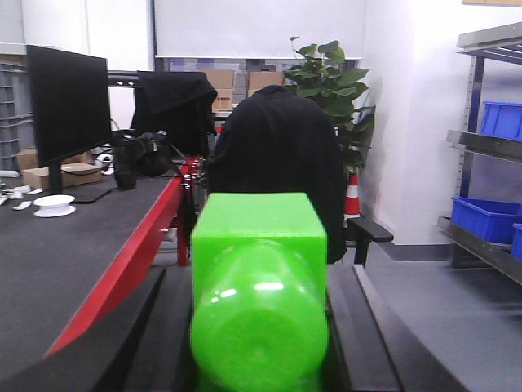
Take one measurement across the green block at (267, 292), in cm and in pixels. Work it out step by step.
Real size ≈ 2.8 cm
Edges: (194, 292), (325, 292)
Size in pixels = 325 - 194 = 131 px
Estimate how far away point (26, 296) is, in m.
0.75
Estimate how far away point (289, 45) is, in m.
3.12
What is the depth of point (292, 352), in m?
0.08
